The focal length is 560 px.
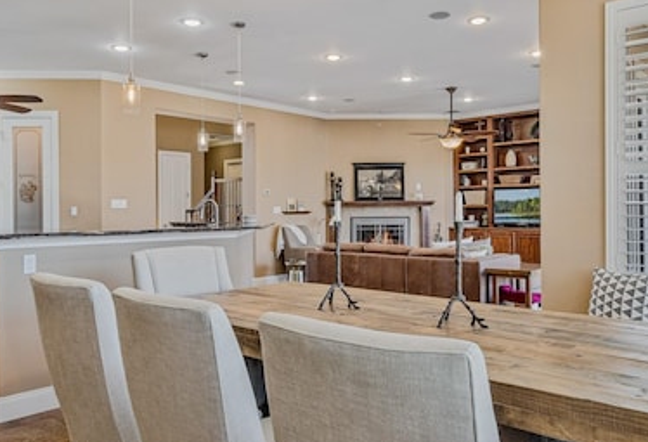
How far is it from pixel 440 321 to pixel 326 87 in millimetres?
6079

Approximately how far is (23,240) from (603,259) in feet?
11.1

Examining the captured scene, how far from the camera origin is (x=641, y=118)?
3002mm

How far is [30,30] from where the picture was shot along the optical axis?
5.03 meters

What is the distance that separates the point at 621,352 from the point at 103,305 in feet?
4.83

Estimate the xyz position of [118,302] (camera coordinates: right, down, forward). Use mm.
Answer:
(-537, 212, 1475)

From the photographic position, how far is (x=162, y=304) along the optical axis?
1.33 meters

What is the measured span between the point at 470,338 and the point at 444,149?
8.60m

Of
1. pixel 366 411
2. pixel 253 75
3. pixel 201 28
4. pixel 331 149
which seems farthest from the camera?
pixel 331 149

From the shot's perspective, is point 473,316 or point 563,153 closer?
point 473,316

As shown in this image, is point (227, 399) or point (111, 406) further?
point (111, 406)

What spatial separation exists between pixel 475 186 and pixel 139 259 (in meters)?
8.28

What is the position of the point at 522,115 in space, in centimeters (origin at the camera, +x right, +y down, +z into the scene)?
(336, -180, 944)

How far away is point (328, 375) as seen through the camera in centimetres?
100

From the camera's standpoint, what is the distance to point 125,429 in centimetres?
171

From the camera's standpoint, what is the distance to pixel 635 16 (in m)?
2.98

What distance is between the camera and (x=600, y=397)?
1.18 metres

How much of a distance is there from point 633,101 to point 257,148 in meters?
6.16

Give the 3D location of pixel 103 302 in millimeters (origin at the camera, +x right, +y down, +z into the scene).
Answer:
(-639, 234, 1630)

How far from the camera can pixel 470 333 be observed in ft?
5.96

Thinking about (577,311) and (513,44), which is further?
(513,44)

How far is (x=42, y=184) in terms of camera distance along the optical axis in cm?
654

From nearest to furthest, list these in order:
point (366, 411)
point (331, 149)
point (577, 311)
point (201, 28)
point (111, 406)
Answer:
point (366, 411) < point (111, 406) < point (577, 311) < point (201, 28) < point (331, 149)
